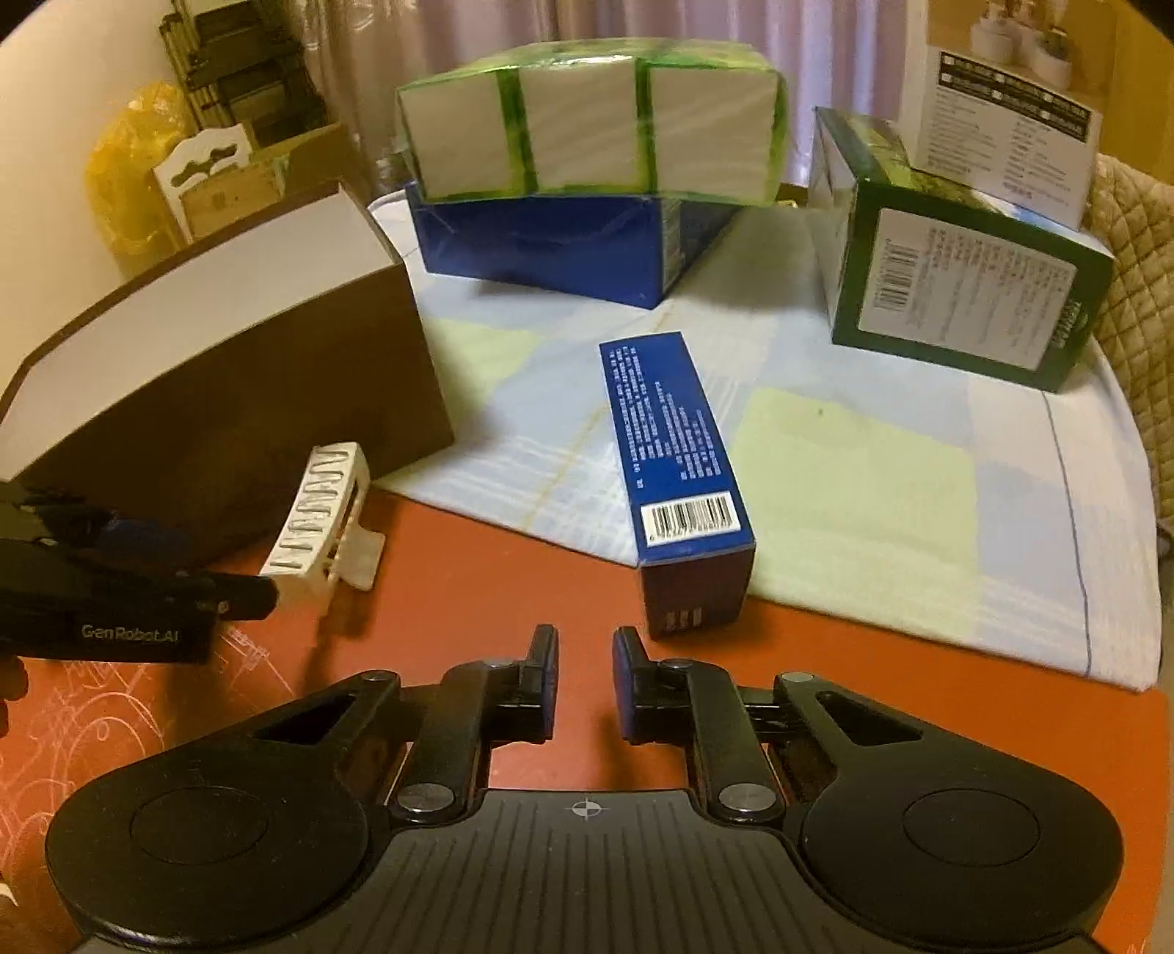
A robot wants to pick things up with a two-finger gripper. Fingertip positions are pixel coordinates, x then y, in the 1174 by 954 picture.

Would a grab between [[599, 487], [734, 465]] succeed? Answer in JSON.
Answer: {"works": true}

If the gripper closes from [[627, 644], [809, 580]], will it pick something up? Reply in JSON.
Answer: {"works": false, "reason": "slips"}

